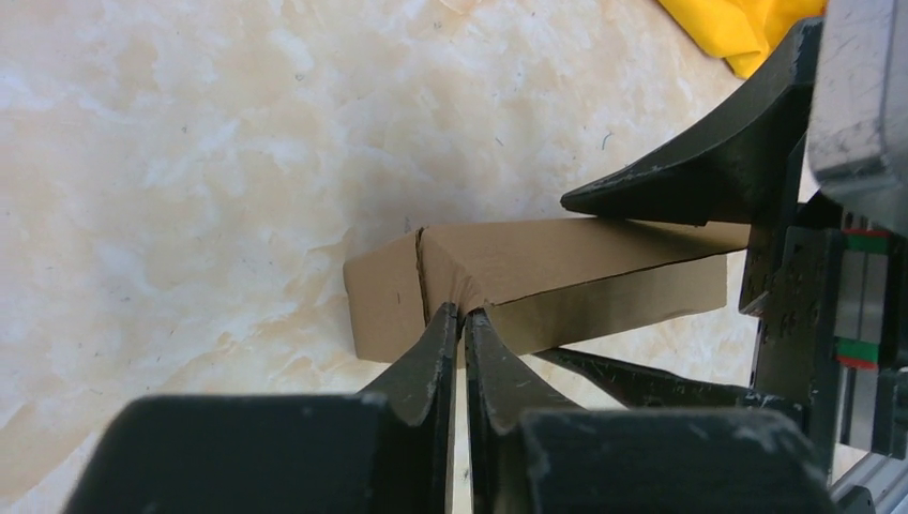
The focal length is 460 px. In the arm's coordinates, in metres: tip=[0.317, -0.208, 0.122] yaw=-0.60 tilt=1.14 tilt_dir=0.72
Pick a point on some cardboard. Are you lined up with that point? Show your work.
Cardboard: pixel (575, 278)
Going straight down, the gripper lands at: (393, 326)
Error right in the image: about 0.038 m
Error up in the image: about 0.014 m
Image right, in the arm's axes = (cos(yaw), sin(yaw)) = (cos(-0.60), sin(-0.60)) = (0.825, -0.565)
Image up, in the arm's axes = (-sin(yaw), cos(yaw)) = (0.565, 0.825)
Move = error right * image right + error up * image up = 0.038 * (0.825, -0.565) + 0.014 * (0.565, 0.825) = (0.039, -0.010) m
New position = tip + move = (0.317, -0.208) + (0.039, -0.010) = (0.356, -0.218) m
Length of the move = sqrt(0.039^2 + (-0.010)^2) = 0.040 m
Lined up (within 0.02 m)? 0.040 >= 0.02, so no
